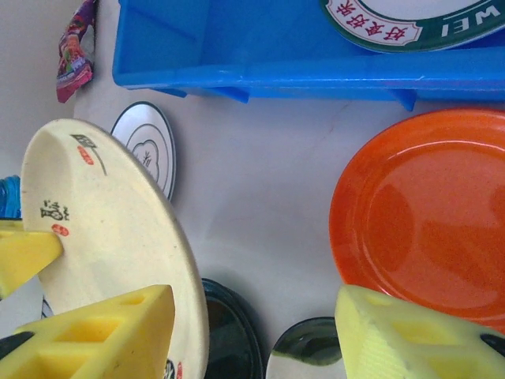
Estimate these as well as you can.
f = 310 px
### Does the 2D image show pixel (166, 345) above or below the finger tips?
Below.

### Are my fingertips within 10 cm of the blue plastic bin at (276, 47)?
No.

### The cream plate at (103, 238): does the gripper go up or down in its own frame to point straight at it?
down

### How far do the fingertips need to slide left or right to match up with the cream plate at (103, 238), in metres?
left by 0.085

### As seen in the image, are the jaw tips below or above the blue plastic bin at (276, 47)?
Below.

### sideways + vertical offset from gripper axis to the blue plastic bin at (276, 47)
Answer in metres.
right by 0.020, up by 0.061

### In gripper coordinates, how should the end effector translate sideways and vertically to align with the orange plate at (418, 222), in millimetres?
right by 110, down by 40

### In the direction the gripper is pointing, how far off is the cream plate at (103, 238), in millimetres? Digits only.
73

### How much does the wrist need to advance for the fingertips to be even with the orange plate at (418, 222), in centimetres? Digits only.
10.7

